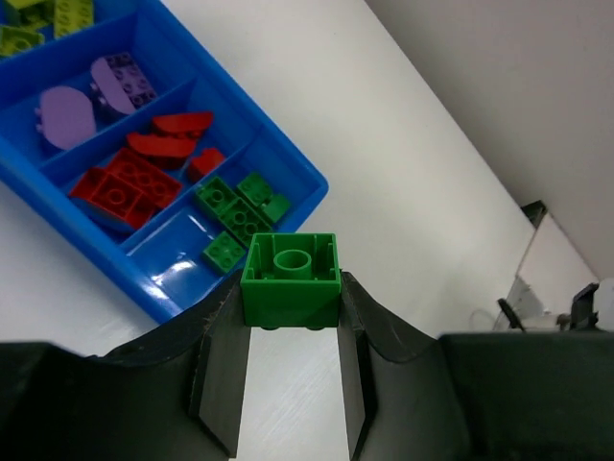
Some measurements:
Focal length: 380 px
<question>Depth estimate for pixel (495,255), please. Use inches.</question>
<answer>24.8 in</answer>
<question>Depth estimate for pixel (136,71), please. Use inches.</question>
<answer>14.9 in</answer>
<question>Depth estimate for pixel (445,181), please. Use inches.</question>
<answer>24.4 in</answer>
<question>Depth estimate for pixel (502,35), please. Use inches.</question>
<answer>24.4 in</answer>
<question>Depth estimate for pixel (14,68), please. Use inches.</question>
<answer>12.0 in</answer>
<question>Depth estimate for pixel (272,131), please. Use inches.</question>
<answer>14.5 in</answer>
